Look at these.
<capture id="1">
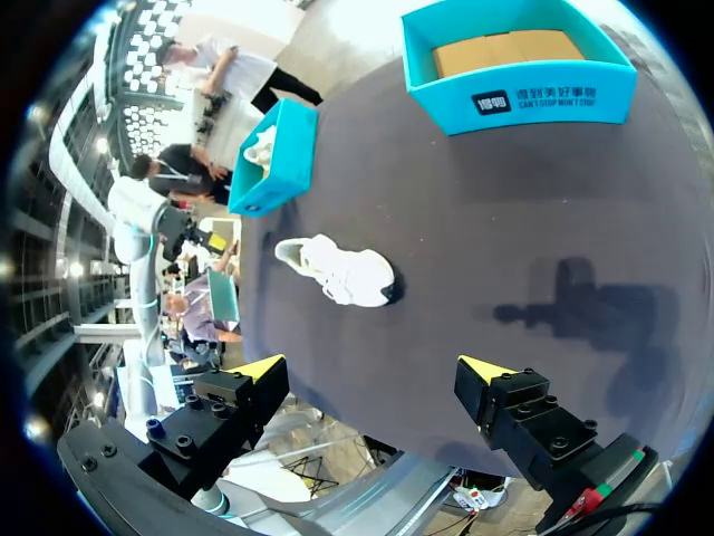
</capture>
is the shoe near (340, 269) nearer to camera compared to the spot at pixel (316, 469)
yes

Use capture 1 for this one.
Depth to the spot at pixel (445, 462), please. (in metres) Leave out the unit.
0.352

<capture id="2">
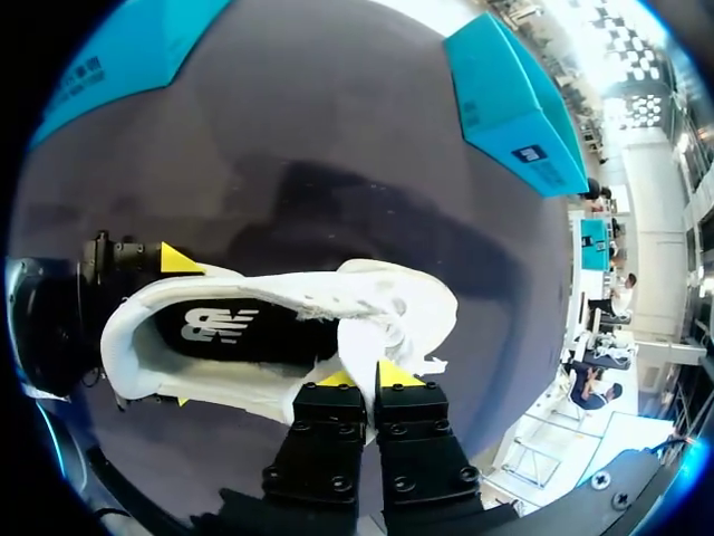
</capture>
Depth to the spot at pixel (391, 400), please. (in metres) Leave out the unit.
0.078

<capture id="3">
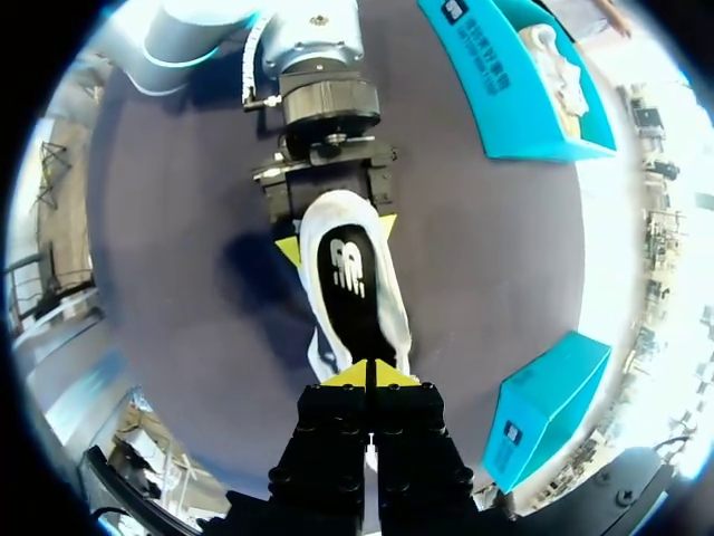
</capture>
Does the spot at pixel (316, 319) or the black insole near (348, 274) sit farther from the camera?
spot at pixel (316, 319)

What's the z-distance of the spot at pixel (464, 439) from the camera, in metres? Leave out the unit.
0.398

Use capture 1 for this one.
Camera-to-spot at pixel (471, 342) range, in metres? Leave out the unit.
0.349

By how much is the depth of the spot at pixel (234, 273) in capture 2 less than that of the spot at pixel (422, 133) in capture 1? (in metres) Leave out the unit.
0.232

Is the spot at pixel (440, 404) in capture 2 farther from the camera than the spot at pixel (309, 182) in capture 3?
no

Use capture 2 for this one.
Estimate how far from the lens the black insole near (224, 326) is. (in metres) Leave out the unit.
0.141

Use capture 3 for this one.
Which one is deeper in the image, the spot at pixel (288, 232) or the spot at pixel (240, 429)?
spot at pixel (240, 429)

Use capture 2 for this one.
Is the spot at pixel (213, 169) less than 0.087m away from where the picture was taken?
no

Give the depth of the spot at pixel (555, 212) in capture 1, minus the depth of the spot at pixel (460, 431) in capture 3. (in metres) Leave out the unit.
-0.122

